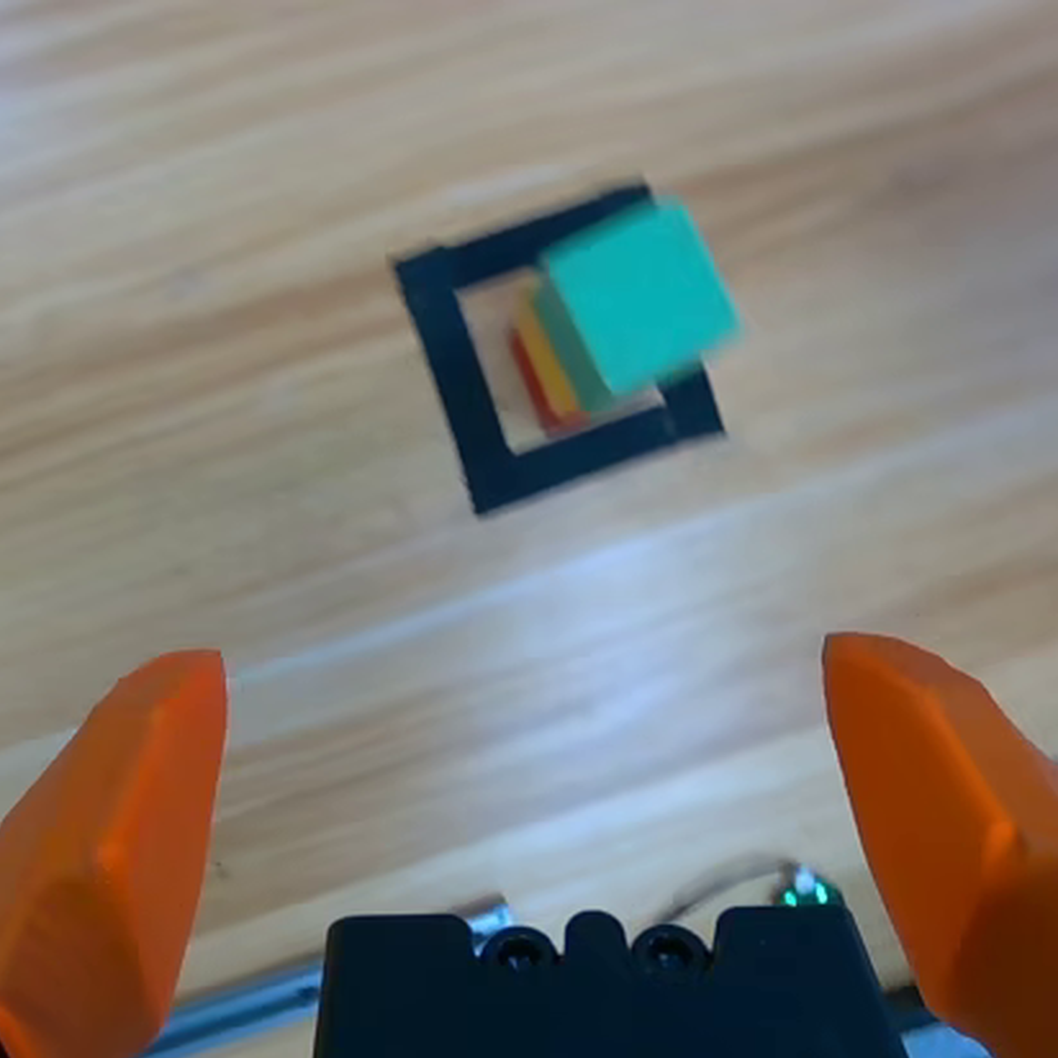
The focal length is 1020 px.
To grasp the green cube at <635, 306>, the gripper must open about 2.0 inches.
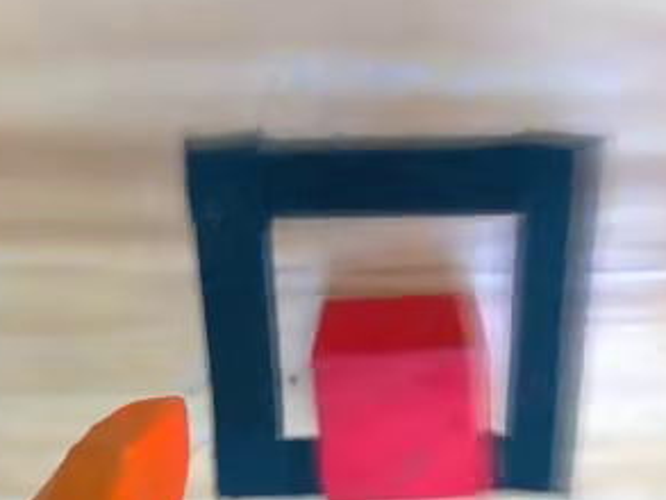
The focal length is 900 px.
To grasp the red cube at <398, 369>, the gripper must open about 1.5 inches.
